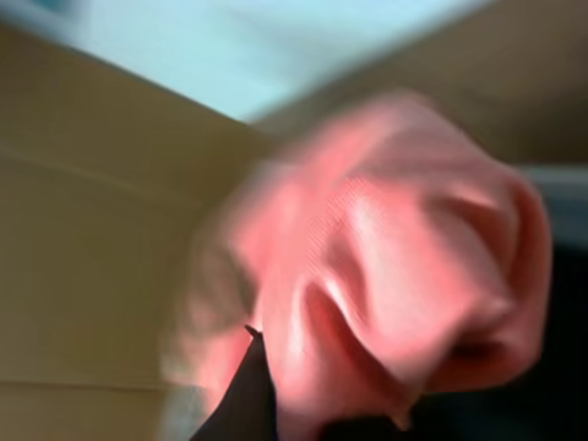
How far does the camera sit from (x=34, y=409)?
2.386 ft

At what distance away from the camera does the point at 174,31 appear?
2.004 feet

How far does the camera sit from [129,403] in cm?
80.5

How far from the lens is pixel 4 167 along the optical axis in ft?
2.27

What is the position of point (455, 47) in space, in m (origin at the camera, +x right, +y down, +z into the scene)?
(0.153, -0.164, 0.370)

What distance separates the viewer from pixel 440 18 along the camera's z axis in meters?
0.40

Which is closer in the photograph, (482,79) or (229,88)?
(482,79)

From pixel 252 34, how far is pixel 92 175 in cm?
41.6

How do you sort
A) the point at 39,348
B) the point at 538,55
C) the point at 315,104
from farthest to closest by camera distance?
the point at 39,348 → the point at 315,104 → the point at 538,55

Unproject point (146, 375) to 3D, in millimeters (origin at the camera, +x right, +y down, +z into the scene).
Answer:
(-302, 318, 820)

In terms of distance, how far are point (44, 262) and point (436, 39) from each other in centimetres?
73.1

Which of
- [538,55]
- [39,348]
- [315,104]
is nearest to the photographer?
[538,55]

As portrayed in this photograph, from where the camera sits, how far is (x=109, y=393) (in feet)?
2.58

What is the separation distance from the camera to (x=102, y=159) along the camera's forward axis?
2.509ft

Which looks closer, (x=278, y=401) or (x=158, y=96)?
(x=278, y=401)

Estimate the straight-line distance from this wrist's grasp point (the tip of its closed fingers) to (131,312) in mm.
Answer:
796

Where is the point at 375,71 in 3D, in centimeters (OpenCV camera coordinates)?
(9.8, -17.7, 47.0)

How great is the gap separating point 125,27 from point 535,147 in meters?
0.62

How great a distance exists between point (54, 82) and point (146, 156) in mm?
199

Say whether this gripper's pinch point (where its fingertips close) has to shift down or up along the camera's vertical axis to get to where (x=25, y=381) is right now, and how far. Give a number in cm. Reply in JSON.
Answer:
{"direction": "down", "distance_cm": 25.5}

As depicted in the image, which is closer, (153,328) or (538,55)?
(538,55)

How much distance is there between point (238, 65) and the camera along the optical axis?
0.66 metres

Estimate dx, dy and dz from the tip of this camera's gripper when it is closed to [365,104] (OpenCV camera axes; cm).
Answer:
(8.3, -17.1, 37.3)

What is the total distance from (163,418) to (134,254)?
0.31 meters

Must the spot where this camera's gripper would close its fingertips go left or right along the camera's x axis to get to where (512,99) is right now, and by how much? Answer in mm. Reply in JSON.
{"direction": "right", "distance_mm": 168}

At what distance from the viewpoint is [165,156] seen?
2.693 feet

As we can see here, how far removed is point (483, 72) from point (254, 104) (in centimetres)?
52.7
